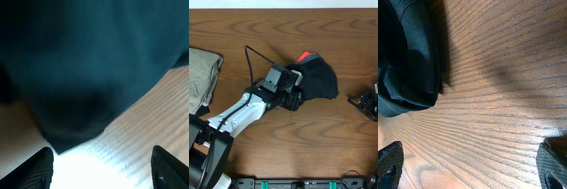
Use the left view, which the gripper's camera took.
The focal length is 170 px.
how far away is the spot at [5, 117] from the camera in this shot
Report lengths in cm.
12.6 cm
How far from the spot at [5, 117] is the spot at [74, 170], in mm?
70 mm
